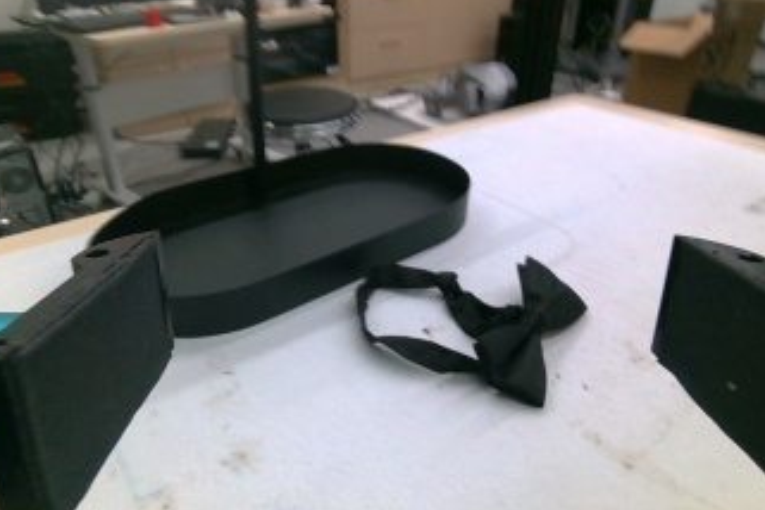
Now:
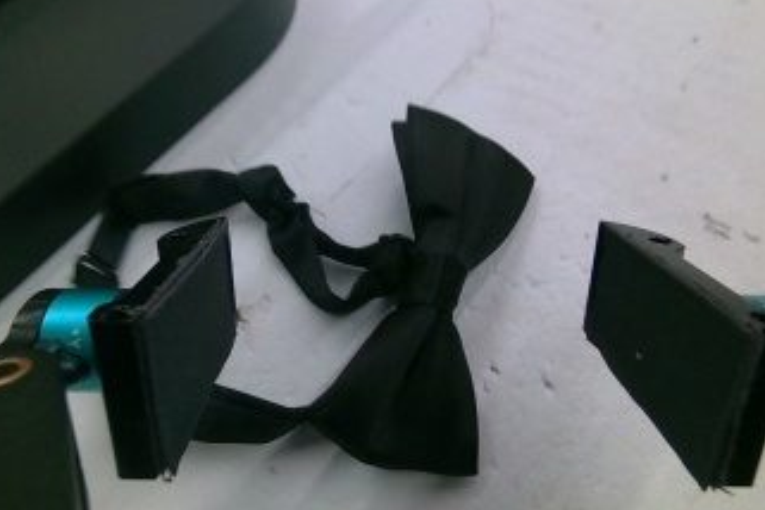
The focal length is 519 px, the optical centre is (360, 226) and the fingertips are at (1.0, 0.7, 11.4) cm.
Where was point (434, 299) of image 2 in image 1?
[532, 324]
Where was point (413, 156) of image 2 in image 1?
[527, 276]
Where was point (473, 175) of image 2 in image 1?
[555, 291]
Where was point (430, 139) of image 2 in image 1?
[536, 271]
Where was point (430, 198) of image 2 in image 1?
[534, 290]
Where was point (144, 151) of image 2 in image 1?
[383, 260]
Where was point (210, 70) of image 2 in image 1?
[424, 233]
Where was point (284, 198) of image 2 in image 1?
[457, 288]
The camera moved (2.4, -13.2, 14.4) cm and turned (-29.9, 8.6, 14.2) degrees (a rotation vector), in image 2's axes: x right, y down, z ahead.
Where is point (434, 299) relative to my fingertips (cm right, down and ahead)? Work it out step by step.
Same point in image 1: (532, 324)
Lens distortion: small
Without the rotation = (532, 324) rotated by (29.9, -8.6, -14.2) degrees = (440, 11)
Parallax in y = 11 − 299 = -288 px
Pixels from centre = 11 − 226 = -215 px
Depth = (focal length × move down − pixels from centre × move ahead) ÷ parallax = (519 × (-13.2) − (-215) × 14.4) ÷ (-288) = (-6850.8 − (-3096)) ÷ (-288) = -3754.8 ÷ (-288) = 13.0 cm
Right of the camera = (x − centre x) × depth ÷ focal length = (434 − 360) × 13.0 ÷ 519 = 1.9 cm
Down from the camera = (y − centre y) × depth ÷ focal length = (299 − 226) × 13.0 ÷ 519 = 1.8 cm
From the fingertips = (right, down, depth) − fingertips = (1.9, 1.8, 13.0) − (1.0, 0.7, 11.4) = (0.9, 1.1, 1.6) cm
Between the fingers? maybe
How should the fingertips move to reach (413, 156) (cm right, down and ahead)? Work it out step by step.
Same point in image 1: (527, 276)
Lens distortion: small
Without the rotation = (527, 276) rotated by (29.9, -8.6, -14.2) degrees = (429, -41)
Parallax in y = -41 − 156 = -197 px
Pixels from centre = -41 − 226 = -267 px
Depth = (focal length × move down − pixels from centre × move ahead) ÷ parallax = (519 × (-13.2) − (-267) × 14.4) ÷ (-197) = (-6850.8 − (-3844.8)) ÷ (-197) = -3006 ÷ (-197) = 15.3 cm
Right of the camera = (x − centre x) × depth ÷ focal length = (413 − 360) × 15.3 ÷ 519 = 1.6 cm
Down from the camera = (y − centre y) × depth ÷ focal length = (156 − 226) × 15.3 ÷ 519 = -2.1 cm
From the fingertips = (right, down, depth) − fingertips = (1.6, -2.1, 15.3) − (1.0, 0.7, 11.4) = (0.6, -2.8, 3.9) cm
Between the fingers? no
